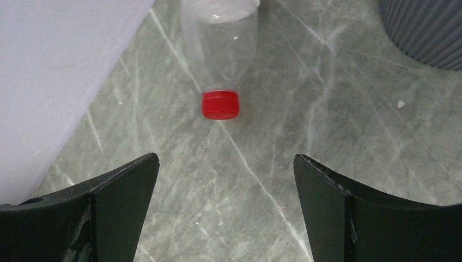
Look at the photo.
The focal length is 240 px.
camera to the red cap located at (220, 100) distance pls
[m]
0.188 m
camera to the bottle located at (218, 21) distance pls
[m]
0.213 m
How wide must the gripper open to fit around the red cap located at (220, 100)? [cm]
3.0 cm
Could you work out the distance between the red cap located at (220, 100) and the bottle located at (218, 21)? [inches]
3.1 in
